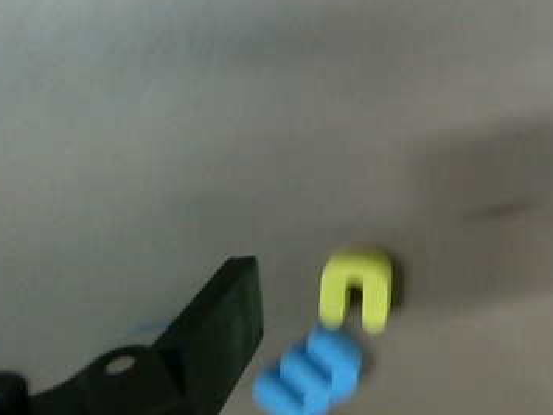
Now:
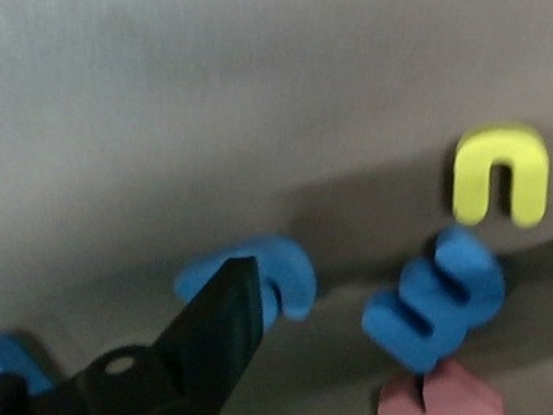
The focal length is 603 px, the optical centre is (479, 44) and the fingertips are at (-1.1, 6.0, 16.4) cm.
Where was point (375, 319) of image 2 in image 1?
[261, 390]
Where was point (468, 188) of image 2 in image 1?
[329, 303]
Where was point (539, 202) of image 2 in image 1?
[380, 317]
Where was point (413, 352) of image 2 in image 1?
out of view
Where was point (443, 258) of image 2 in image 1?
[312, 350]
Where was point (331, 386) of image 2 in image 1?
out of view
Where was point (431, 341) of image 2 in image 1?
[303, 410]
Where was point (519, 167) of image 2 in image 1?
[366, 290]
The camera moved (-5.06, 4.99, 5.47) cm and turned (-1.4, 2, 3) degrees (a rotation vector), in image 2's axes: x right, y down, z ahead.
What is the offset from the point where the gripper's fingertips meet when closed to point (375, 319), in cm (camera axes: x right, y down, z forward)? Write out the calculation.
In image 1: (261, 390)
Lens distortion: small
Without the rotation = (261, 390) rotated by (1.4, -2, -3) degrees = (258, 386)
Parallax in x = 258 - 375 = -117 px
Pixels from centre = 258 - 479 = -221 px
Depth = (focal length * move right - pixels from centre * move ahead) / parallax = (603 * (-5.06) - (-221) * 5.47) / (-117) = (-3051.18 - (-1208.87)) / (-117) = -1842.31 / (-117) = 15.7 cm
Right of the camera = (x - centre x) * depth / focal length = (375 - 479) * 15.7 / 603 = -2.7 cm
Down from the camera = (y - centre y) * depth / focal length = (319 - 44) * 15.7 / 603 = 7.2 cm
Offset = (right, down, depth) - fingertips = (-2.7, 7.2, 15.7) - (-1.1, 6.0, 16.4) = (-1.6, 1.2, -0.7) cm
Between the fingers? maybe
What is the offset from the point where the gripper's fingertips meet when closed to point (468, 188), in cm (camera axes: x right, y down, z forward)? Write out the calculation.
In image 1: (329, 303)
Lens distortion: small
Without the rotation = (329, 303) rotated by (1.4, -2, -3) degrees = (322, 296)
Parallax in x = 322 - 468 = -146 px
Pixels from centre = 322 - 479 = -157 px
Depth = (focal length * move right - pixels from centre * move ahead) / parallax = (603 * (-5.06) - (-157) * 5.47) / (-146) = (-3051.18 - (-858.79)) / (-146) = -2192.39 / (-146) = 15.0 cm
Right of the camera = (x - centre x) * depth / focal length = (468 - 479) * 15.0 / 603 = -0.3 cm
Down from the camera = (y - centre y) * depth / focal length = (188 - 44) * 15.0 / 603 = 3.6 cm
Offset = (right, down, depth) - fingertips = (-0.3, 3.6, 15.0) - (-1.1, 6.0, 16.4) = (0.8, -2.4, -1.4) cm
Between the fingers? no
